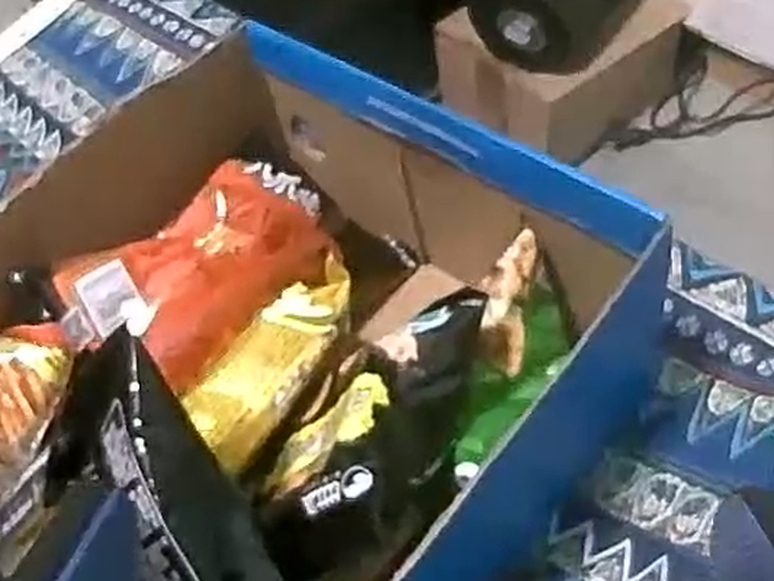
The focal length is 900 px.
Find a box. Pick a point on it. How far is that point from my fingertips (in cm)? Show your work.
Where the fingertips would meet: at (432, 515), depth ~ 12.9 cm
Box: at (562, 116), depth ~ 87.3 cm
Forward = object depth - fingertip depth = 87.3 - 12.9 = 74.4 cm
Right of the fingertips ~ 13.5 cm
Down from the fingertips ~ -18.6 cm
Distance = sqrt(forward**2 + right**2 + down**2) = sqrt(74.4**2 + 13.5**2 + (-18.6)**2) = 77.9 cm
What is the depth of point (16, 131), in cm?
54.0
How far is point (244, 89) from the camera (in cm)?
41.4
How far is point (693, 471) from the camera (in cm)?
33.7
